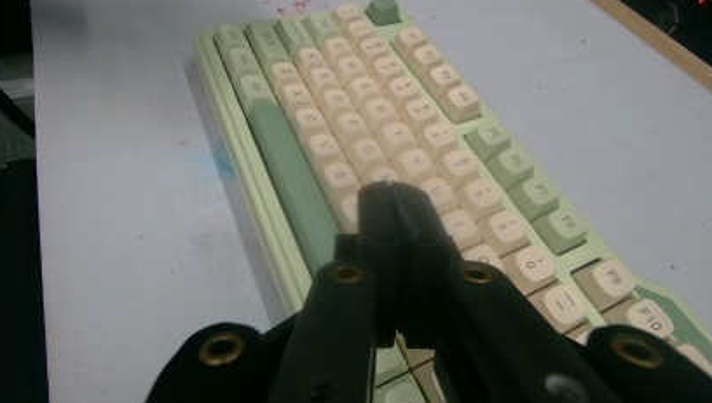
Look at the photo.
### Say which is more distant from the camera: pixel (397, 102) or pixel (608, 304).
Probably pixel (397, 102).

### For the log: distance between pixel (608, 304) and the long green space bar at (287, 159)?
Looks like 15.0 centimetres.

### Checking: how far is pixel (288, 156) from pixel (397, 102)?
7.0 centimetres

